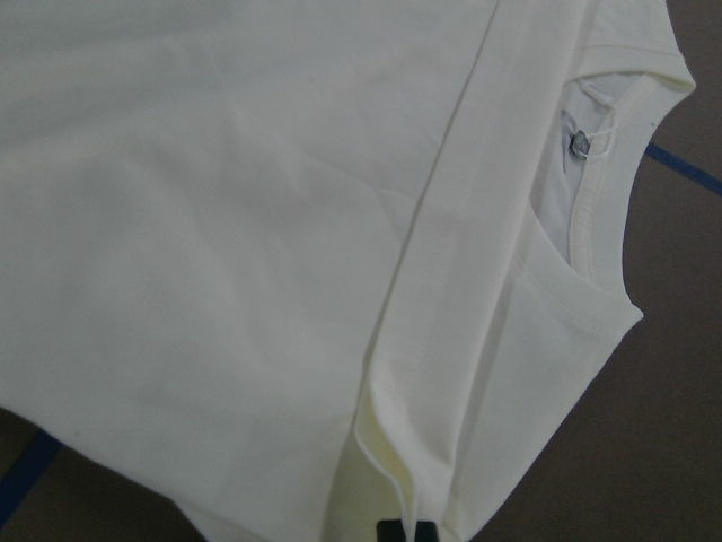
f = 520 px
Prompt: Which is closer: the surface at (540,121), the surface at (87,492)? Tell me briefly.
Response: Looks like the surface at (87,492).

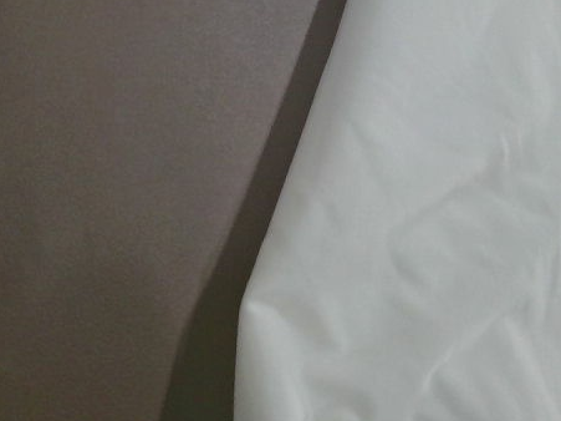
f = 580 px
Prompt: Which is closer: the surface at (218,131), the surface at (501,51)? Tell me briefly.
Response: Looks like the surface at (218,131).

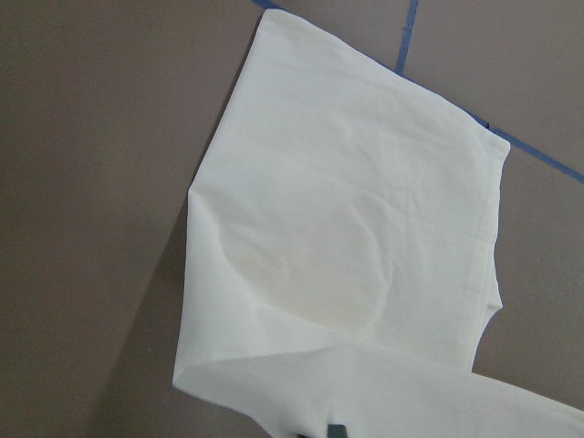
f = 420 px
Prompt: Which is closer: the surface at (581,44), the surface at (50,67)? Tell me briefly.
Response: Looks like the surface at (50,67).

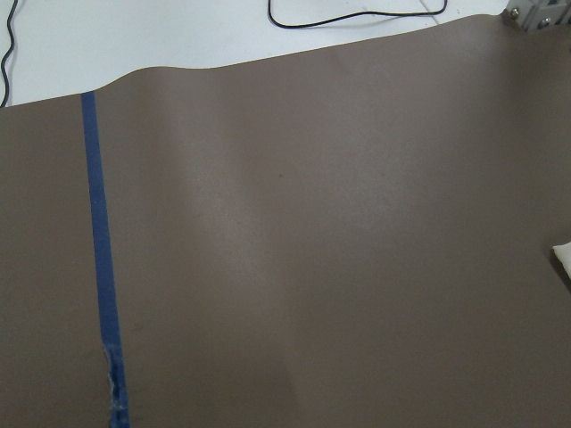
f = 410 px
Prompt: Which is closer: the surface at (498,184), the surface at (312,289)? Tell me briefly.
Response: Looks like the surface at (312,289).

